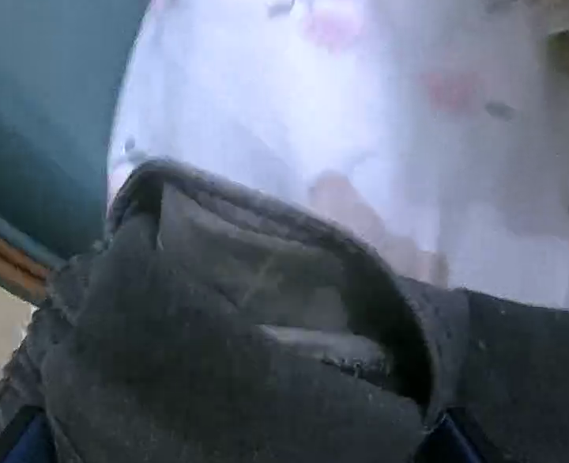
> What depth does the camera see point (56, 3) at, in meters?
about 0.144 m
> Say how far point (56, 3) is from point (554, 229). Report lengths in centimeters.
about 17.2 cm
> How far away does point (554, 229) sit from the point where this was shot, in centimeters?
about 11.7 cm
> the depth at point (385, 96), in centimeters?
about 13.8 cm
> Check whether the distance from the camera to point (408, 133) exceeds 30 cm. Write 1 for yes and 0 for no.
0
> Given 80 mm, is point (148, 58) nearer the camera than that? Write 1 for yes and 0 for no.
0
